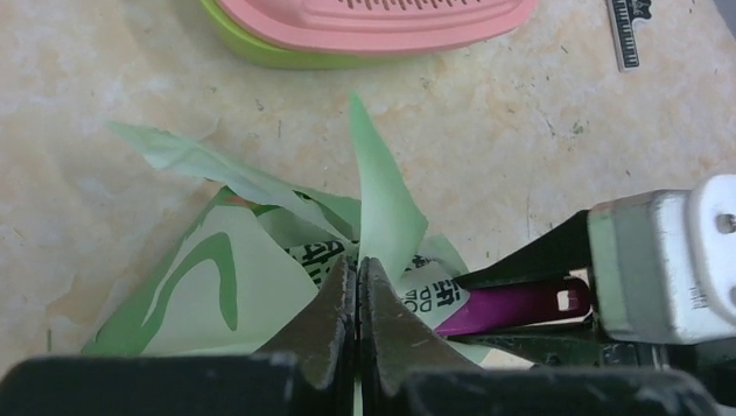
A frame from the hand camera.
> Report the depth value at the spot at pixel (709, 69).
61.6 centimetres
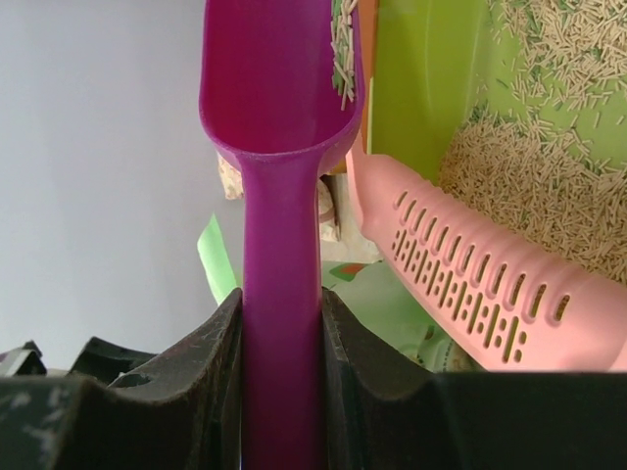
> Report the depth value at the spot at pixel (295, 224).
12.5 centimetres
